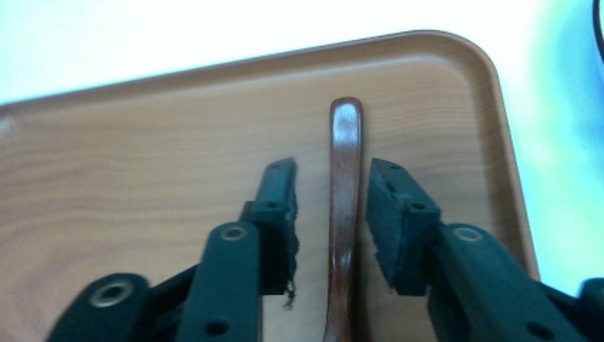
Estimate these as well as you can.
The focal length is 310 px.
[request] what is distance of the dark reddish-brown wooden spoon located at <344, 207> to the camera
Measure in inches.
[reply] About 5.4 inches.
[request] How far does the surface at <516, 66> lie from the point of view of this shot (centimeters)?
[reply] About 14.4 centimeters.
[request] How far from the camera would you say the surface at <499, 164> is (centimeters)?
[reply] About 12.1 centimeters.
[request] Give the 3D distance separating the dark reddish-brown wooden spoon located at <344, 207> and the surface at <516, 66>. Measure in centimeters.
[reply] About 10.5 centimeters.
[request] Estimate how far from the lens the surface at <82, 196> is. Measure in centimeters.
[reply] About 19.5 centimeters.
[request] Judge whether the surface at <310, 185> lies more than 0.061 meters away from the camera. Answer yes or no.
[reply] Yes.
